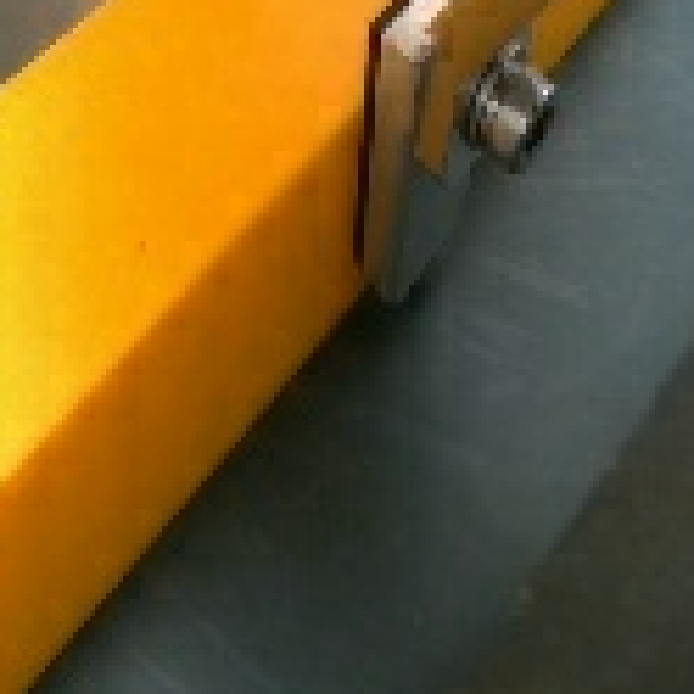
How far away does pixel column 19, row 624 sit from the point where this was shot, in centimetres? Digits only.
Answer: 10.1
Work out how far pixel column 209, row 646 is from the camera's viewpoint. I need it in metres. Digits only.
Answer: 0.121
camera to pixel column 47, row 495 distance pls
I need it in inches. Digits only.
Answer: 3.7
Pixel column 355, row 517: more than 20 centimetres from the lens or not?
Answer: nope
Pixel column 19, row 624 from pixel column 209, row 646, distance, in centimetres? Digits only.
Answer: 2.9
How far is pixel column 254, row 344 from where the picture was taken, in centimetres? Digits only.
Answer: 11.4
